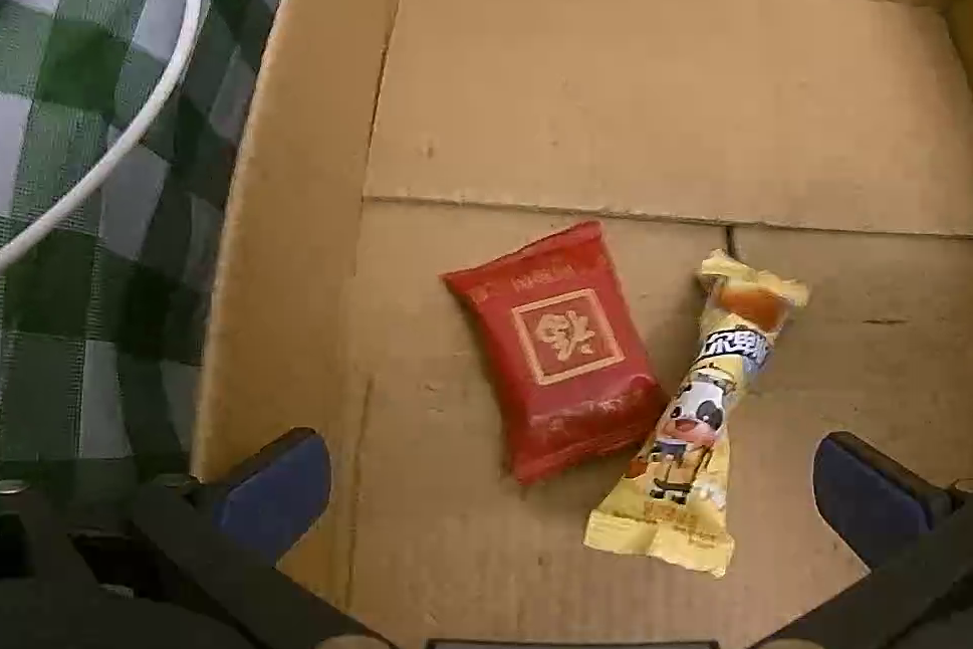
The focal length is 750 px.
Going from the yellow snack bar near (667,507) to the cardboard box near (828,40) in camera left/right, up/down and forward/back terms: 8.9 centimetres to the right, 16.5 centimetres up and 12.0 centimetres forward.
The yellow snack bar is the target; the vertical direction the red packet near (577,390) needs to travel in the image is down.
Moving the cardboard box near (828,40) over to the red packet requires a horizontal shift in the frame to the left.
